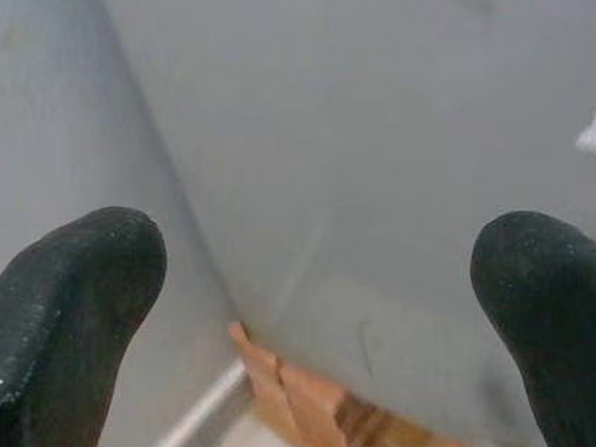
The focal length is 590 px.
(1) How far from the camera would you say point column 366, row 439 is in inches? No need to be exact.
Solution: approx. 32 in
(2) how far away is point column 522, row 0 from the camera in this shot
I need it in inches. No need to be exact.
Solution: approx. 11 in
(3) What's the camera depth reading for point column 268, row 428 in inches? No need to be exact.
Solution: approx. 37 in
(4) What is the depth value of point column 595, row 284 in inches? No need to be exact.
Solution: approx. 3 in
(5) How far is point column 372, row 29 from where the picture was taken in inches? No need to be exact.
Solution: approx. 13 in
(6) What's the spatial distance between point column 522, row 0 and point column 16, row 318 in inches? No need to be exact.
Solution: approx. 11 in
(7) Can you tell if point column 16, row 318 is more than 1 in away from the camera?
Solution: yes
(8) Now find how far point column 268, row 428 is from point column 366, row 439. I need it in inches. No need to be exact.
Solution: approx. 8 in
